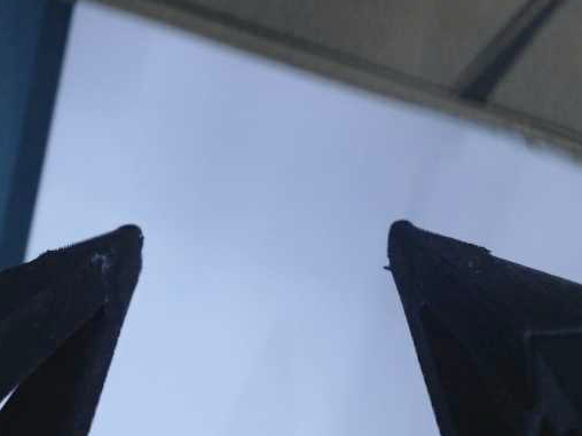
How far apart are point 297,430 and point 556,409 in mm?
187

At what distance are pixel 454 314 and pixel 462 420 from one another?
0.80 inches

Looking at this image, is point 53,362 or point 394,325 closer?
point 53,362

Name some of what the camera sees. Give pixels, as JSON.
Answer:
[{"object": "box wall", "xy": [330, 4]}]

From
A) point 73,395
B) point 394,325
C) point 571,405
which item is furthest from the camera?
point 394,325

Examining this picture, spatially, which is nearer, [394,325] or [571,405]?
[571,405]

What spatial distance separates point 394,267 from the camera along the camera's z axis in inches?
6.28

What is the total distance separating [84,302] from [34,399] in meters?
0.020

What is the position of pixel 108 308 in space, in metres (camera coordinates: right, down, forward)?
(-0.036, 0.018, 0.145)

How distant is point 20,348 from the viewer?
104mm

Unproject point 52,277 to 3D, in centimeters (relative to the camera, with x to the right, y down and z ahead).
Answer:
(-4.1, 1.0, 12.3)

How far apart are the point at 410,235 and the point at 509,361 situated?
0.051m

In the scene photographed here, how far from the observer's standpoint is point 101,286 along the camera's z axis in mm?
139

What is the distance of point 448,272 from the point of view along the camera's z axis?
0.126 m

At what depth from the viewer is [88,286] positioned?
13.3 centimetres

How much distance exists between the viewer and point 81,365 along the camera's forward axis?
0.136 m

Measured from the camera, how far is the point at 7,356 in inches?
3.95

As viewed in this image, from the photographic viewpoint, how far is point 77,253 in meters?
0.136
